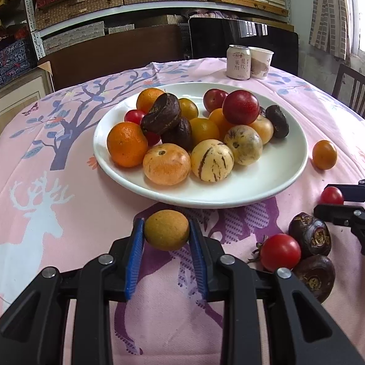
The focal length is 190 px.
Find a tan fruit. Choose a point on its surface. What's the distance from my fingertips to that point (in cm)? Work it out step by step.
Where the fingertips would meet: pixel (165, 227), depth ≈ 13.1 cm
Tan fruit: pixel (166, 230), depth ≈ 10.9 cm
Ahead = object depth - fingertip depth = 10.9 - 13.1 = -2.2 cm
Right of the fingertips ≈ 0.1 cm
Down from the fingertips ≈ -0.4 cm
Distance = √(ahead² + right² + down²) = √((-2.2)² + 0.1² + (-0.4)²) = 2.2 cm
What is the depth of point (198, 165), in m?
0.163
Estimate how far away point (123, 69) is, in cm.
98.6
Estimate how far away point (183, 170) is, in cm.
16.1
